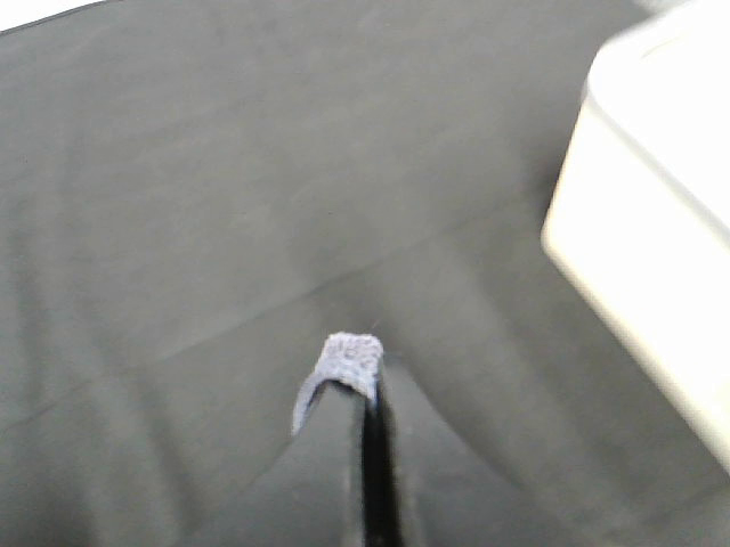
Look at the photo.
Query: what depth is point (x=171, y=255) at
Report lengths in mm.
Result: 611
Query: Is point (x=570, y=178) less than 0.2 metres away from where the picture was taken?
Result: no
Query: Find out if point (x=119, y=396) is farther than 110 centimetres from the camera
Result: no
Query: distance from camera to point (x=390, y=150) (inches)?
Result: 27.2
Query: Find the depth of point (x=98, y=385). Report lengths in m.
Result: 0.534
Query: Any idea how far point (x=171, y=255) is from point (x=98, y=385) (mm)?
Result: 150
